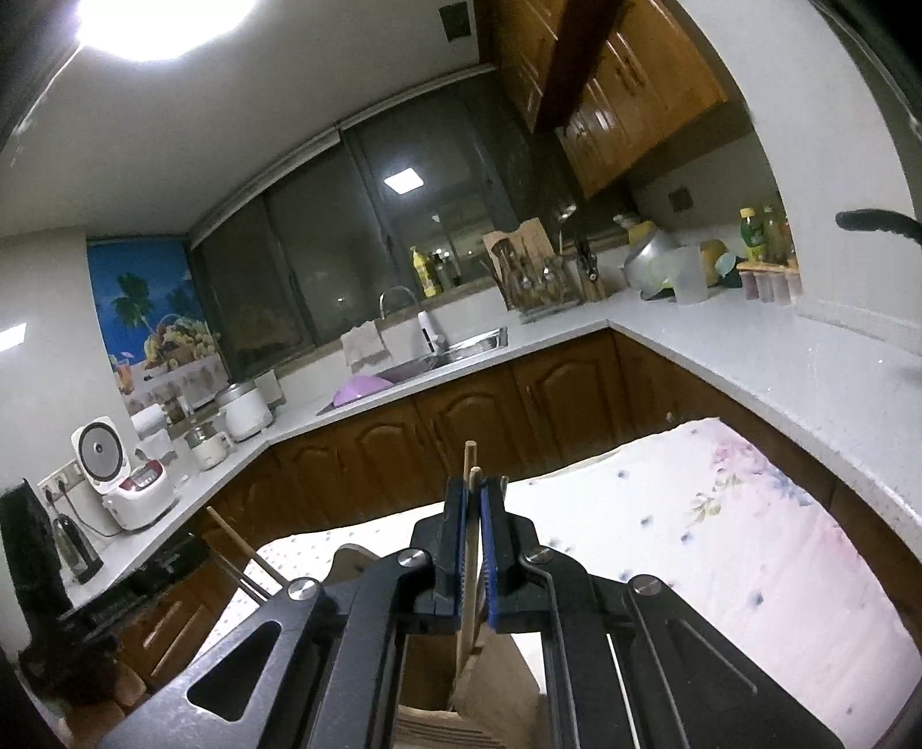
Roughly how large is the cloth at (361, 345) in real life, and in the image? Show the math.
Real size ≈ 17.8 cm
Opposite edges: (353, 327), (368, 359)
Size in pixels = √((368 - 353)² + (359 - 327)²) = 35 px
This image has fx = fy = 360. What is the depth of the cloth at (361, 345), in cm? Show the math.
Distance = focal length · real size / size in pixels = 360 · 17.8 / 35 = 183.1 cm
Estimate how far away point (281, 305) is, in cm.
190.0
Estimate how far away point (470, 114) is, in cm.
146.9
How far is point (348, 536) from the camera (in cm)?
51.5
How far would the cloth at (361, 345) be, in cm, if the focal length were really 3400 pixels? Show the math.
Distance = focal length · real size / size in pixels = 3400 · 17.8 / 35 = 1729.1 cm
